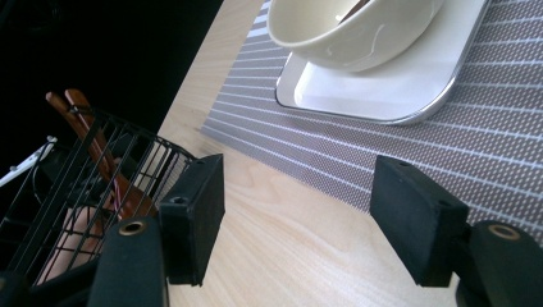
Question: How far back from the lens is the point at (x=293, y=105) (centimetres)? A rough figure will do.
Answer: 25cm

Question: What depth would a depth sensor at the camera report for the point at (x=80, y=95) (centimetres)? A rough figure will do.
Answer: 29cm

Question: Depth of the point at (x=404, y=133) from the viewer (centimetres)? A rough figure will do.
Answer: 17cm

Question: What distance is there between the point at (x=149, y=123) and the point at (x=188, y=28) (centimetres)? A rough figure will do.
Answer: 40cm

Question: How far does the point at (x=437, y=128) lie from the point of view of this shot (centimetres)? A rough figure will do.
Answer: 16cm

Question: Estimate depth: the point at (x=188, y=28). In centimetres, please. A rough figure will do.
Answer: 108cm

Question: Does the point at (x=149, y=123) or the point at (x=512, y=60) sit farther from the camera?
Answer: the point at (x=149, y=123)

